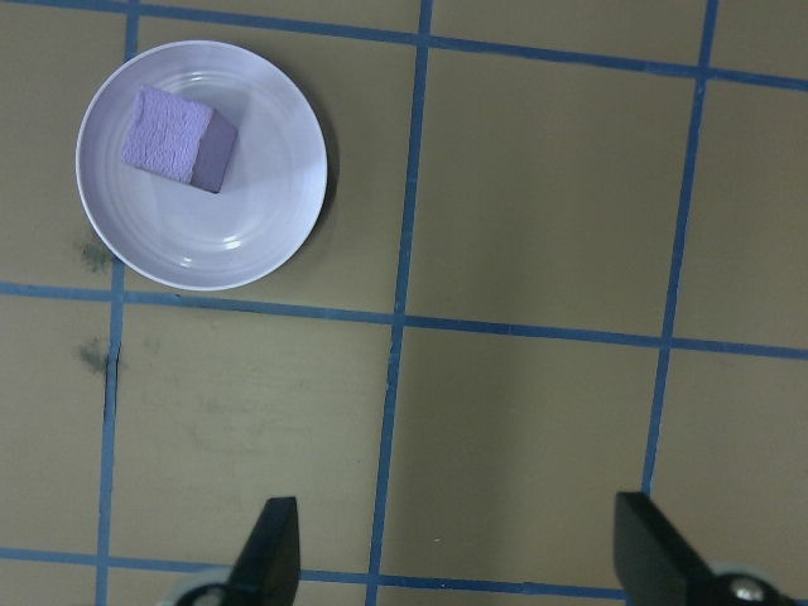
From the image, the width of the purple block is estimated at 3 inches.
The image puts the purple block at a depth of 17 inches.
